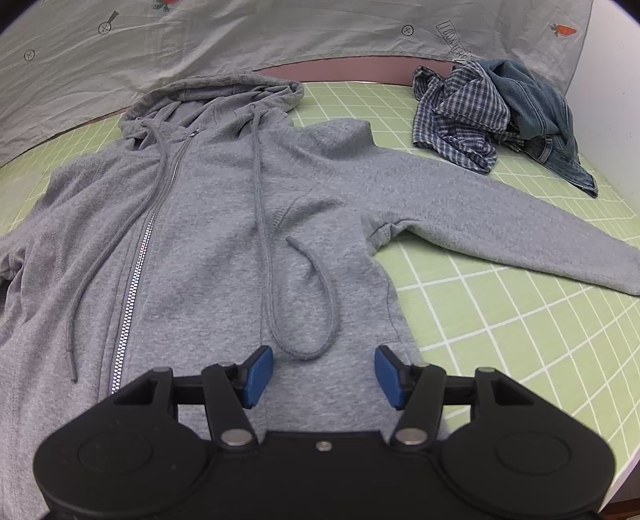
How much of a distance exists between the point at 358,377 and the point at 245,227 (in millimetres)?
137

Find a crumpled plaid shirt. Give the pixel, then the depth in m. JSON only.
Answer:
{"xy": [460, 116], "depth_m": 0.329}

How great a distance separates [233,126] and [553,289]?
0.378m

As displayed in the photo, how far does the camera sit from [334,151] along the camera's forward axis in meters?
0.281

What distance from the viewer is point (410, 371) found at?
0.302 ft

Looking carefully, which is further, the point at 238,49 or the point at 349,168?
the point at 238,49

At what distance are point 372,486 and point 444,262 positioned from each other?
21.0 cm

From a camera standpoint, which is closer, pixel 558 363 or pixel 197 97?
pixel 558 363

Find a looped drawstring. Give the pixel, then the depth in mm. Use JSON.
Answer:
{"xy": [334, 309], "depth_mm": 181}

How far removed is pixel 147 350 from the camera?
156 millimetres

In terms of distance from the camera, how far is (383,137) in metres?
0.346

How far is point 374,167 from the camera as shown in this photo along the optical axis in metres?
0.289

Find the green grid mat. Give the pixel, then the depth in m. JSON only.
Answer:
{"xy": [520, 320], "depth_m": 0.198}

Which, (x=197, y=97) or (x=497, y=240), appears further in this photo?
(x=197, y=97)

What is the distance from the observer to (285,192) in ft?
0.808

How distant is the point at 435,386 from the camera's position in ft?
0.252

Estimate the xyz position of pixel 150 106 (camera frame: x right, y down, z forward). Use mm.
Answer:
(-278, -269, 353)

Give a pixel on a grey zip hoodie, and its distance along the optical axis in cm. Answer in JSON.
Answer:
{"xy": [224, 224], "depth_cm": 22.1}

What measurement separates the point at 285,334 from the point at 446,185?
23.1 centimetres

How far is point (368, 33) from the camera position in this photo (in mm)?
427

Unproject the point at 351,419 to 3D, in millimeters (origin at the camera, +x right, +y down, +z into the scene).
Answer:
(13, 76, 146)
